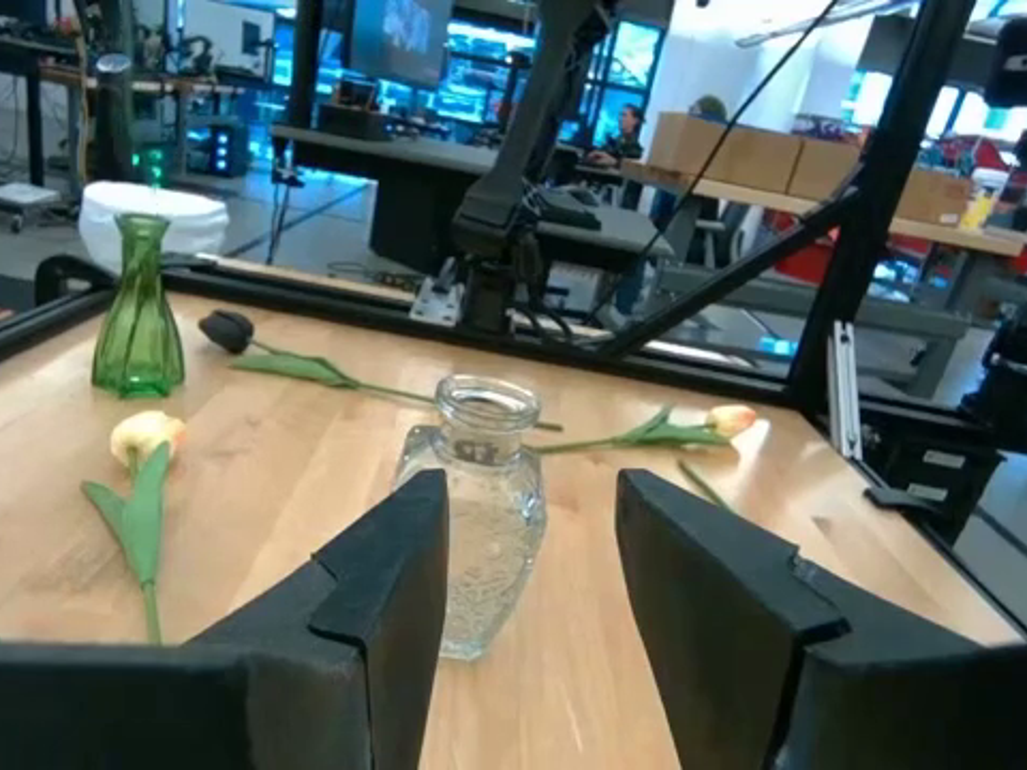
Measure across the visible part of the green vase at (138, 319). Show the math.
Actual span ≈ 13.1 cm
Opposite edges: (138, 214), (138, 396)
Span in pixels = 396 − 214 = 182 px
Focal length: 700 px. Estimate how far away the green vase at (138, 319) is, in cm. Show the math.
Distance from the camera = focal length × actual span / span in pixels = 700 × 13.1 / 182 = 50.4 cm
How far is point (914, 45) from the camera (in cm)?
64.5
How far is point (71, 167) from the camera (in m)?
4.510
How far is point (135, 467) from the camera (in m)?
0.408
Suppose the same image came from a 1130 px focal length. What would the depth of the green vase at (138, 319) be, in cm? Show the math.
Distance from the camera = focal length × actual span / span in pixels = 1130 × 13.1 / 182 = 81.3 cm
